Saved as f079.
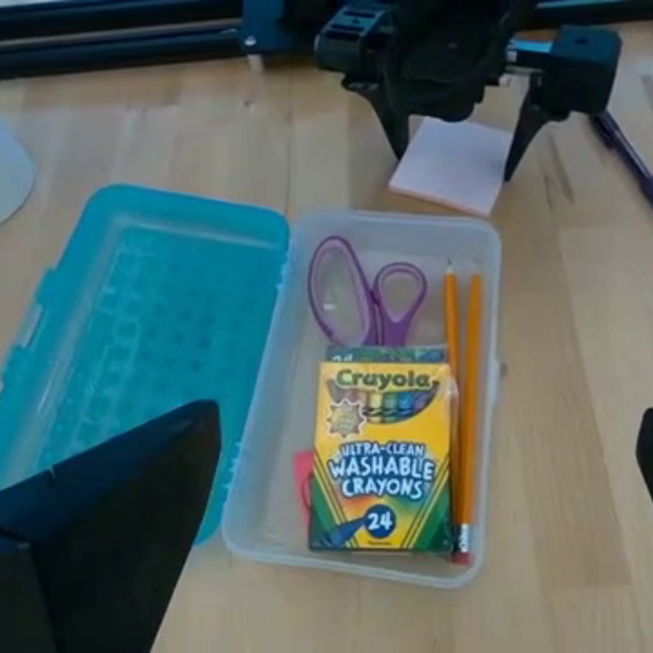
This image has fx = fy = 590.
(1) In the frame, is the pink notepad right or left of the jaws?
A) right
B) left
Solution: A
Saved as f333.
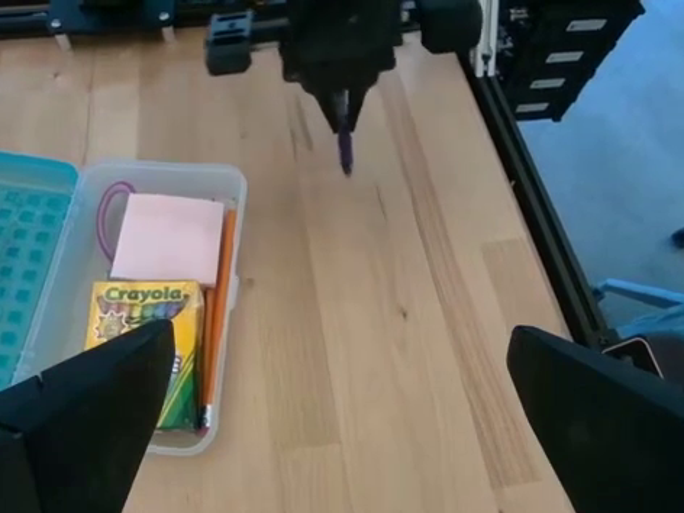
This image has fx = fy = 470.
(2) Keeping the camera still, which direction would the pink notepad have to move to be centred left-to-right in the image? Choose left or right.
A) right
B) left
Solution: A
